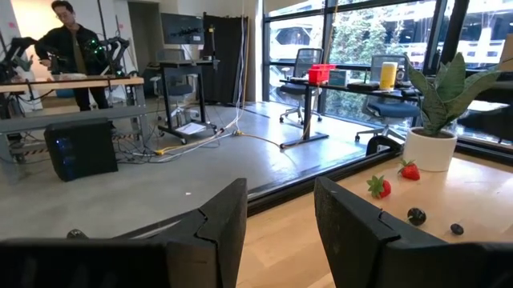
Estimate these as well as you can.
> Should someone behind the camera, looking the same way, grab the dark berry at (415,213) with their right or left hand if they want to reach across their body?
Left.
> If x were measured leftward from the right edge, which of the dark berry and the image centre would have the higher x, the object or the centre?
The centre.
